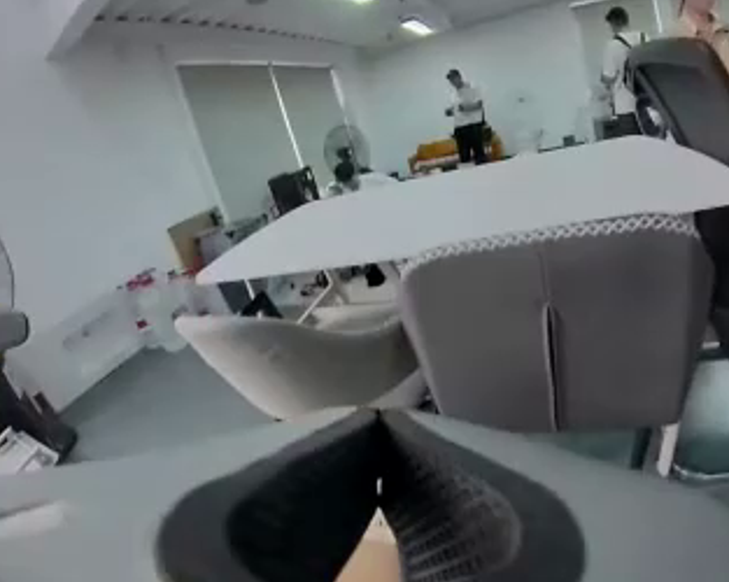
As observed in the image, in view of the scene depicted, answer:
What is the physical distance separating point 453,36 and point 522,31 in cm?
120.3

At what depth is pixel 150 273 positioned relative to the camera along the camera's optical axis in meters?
2.320

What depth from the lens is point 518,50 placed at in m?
4.624

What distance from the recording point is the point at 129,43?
7.764ft

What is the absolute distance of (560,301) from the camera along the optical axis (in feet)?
1.088

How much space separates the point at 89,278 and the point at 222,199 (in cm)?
164.2

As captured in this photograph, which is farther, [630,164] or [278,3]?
[278,3]

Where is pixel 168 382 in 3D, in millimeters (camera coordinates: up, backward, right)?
(-583, -1998, -1176)

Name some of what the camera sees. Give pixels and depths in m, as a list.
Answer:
- chairs (567, 320): 0.345 m

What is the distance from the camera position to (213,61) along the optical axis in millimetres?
3204

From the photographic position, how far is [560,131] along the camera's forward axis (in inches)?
195.31

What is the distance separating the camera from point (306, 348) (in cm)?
51.3

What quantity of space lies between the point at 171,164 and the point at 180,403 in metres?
2.287

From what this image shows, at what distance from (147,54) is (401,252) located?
141.34 inches

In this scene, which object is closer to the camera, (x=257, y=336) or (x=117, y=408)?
(x=257, y=336)

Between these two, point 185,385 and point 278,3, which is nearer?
point 185,385

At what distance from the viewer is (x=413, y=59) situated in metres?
5.084

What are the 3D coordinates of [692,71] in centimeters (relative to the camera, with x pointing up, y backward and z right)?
(31.8, -34.3, 51.2)
